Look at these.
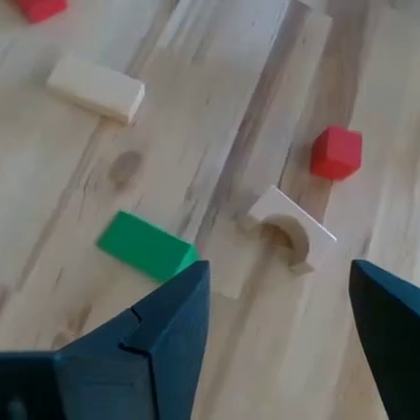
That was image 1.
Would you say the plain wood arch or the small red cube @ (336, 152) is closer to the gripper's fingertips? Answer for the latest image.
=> The plain wood arch.
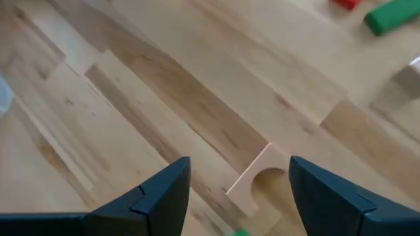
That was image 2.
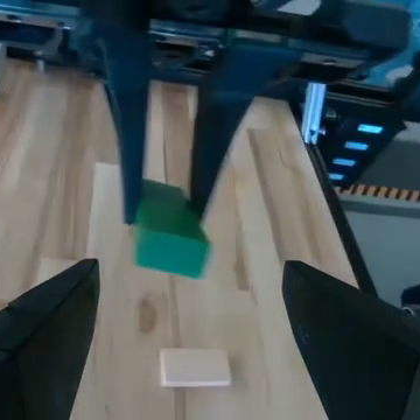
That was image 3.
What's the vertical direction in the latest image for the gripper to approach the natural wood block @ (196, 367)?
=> Down.
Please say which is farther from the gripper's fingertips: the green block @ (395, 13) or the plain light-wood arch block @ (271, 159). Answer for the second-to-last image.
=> The green block.
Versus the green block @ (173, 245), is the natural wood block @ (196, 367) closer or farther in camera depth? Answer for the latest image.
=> Farther.
